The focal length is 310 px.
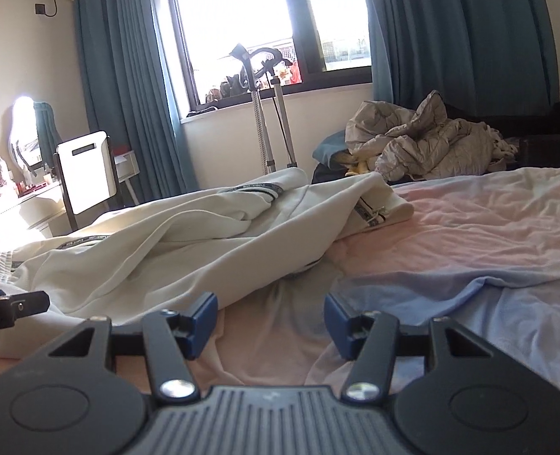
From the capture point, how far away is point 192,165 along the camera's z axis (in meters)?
1.910

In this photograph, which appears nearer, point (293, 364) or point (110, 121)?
point (293, 364)

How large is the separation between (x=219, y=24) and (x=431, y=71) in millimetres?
1327

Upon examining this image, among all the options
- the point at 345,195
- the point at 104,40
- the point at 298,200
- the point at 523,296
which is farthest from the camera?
the point at 104,40

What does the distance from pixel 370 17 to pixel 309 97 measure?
58.1 centimetres

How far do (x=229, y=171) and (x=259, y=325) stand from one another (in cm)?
163.4

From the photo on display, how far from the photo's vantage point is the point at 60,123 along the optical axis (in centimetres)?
156.4

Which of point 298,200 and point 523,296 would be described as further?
point 298,200

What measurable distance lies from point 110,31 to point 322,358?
2.209 meters

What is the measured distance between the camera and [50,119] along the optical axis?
142.4 centimetres

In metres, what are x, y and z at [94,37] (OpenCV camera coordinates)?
(-1.238, -1.283, 1.560)

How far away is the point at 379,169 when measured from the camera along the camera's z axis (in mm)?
1145

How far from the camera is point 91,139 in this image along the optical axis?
126.6cm

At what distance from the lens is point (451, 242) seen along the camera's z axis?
41.7 cm

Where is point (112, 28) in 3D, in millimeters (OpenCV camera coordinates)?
(-1084, -1298, 1531)

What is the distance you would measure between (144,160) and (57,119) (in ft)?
2.198

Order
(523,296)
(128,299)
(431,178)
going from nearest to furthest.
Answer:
(523,296)
(128,299)
(431,178)

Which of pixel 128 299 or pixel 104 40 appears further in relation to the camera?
pixel 104 40

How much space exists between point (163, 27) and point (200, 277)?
192.5cm

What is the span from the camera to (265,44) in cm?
172.8

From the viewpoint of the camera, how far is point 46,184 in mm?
1188

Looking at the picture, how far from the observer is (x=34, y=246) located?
19.66 inches

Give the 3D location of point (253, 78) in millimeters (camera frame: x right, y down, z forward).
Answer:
(-118, -685, 1330)
